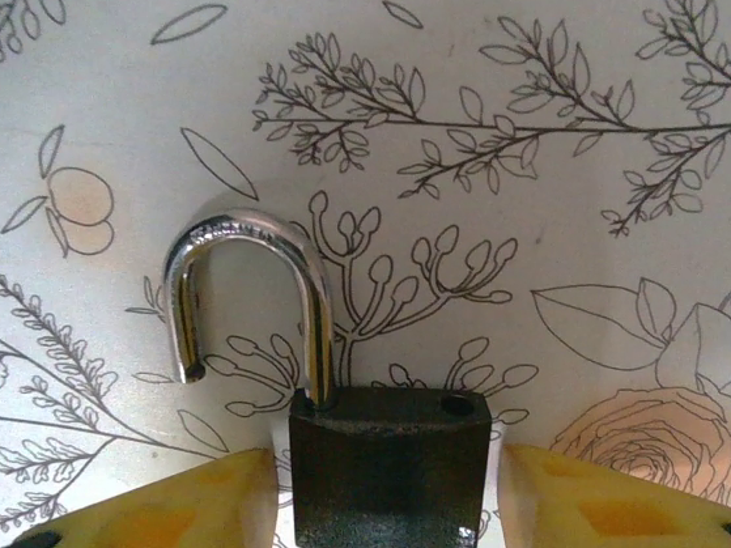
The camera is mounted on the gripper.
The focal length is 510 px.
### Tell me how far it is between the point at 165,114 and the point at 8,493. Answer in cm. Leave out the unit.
7.9

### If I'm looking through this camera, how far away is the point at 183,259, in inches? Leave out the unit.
3.1

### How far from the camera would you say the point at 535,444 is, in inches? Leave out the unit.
3.6

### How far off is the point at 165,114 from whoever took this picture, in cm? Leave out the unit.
7.2

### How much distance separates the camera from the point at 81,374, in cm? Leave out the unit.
8.8

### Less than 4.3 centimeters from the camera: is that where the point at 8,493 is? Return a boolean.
false

